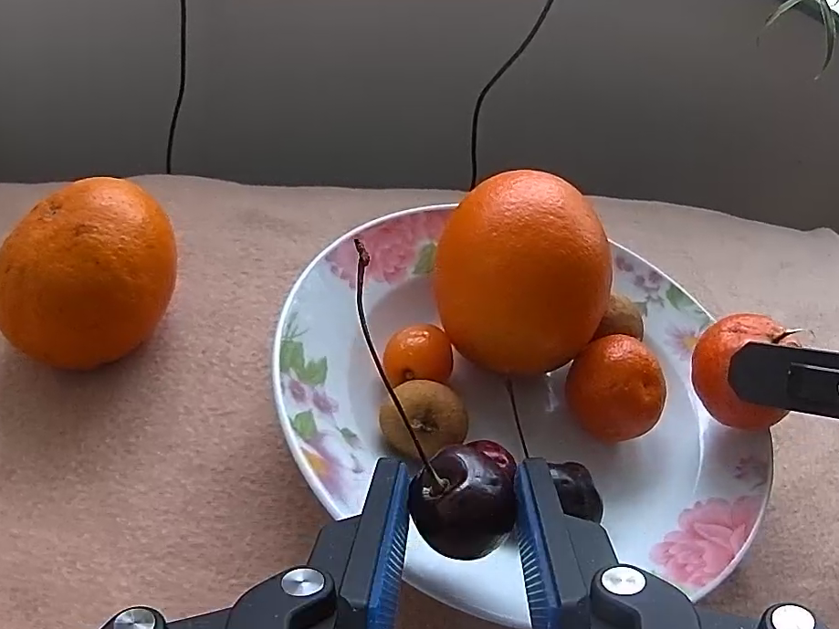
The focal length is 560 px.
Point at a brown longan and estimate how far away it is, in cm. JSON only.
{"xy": [424, 414], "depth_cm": 16.6}
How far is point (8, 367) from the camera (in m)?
0.160
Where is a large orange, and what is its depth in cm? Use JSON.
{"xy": [521, 272], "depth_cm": 17.4}
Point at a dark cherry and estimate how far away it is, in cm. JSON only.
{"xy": [464, 497], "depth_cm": 11.4}
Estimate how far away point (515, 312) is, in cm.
17.7
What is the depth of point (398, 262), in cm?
21.6
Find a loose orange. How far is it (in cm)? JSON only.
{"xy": [81, 272], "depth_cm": 14.4}
